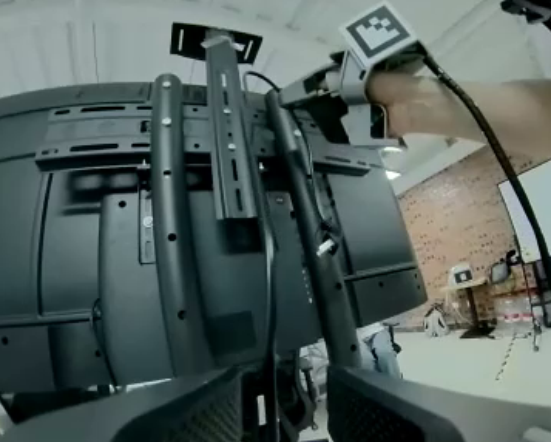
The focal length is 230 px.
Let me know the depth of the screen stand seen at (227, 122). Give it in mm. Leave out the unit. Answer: 422
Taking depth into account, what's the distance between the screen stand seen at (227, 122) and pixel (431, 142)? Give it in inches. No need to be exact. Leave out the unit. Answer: 147
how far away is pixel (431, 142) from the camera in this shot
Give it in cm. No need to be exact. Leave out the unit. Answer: 309
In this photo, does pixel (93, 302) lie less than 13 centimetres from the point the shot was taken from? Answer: no
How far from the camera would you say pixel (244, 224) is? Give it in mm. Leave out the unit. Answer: 415
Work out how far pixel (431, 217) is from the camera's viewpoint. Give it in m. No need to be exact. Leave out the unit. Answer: 3.36
